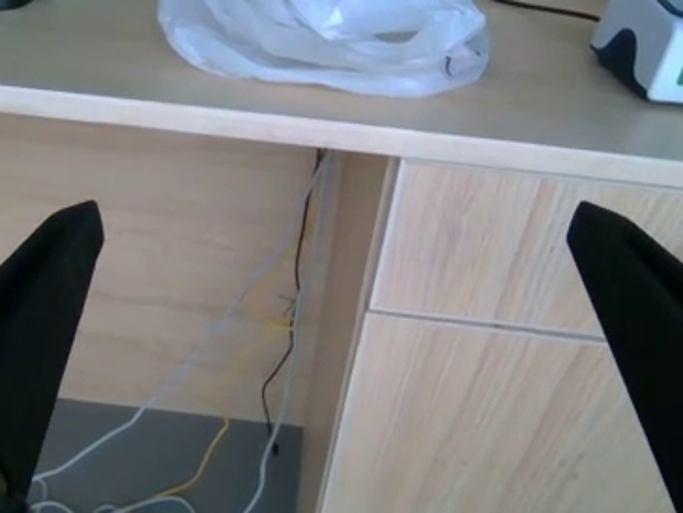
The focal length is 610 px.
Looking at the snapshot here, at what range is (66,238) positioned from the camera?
10.9cm

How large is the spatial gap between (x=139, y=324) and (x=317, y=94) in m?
0.845

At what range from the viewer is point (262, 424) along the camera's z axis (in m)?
1.227

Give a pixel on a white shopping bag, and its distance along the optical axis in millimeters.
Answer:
(315, 0), 300 millimeters

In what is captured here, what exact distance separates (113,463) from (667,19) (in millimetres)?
1119

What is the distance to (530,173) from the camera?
0.385 m

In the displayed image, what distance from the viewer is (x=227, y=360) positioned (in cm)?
114.9

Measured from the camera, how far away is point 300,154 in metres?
0.873

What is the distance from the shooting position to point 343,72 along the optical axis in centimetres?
37.6

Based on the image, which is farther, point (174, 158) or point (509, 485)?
point (174, 158)

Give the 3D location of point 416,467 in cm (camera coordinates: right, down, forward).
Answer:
(7.0, 19.7, 57.8)

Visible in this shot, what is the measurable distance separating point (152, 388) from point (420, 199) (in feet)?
3.146

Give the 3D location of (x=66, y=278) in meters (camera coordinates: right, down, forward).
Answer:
(-0.050, 0.004, 0.108)

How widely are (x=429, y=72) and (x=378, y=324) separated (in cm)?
19.3

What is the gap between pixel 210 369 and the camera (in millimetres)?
1173

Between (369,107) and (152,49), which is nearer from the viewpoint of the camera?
(369,107)

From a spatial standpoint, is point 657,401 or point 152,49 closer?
point 657,401

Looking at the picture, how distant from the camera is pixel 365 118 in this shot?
368 mm
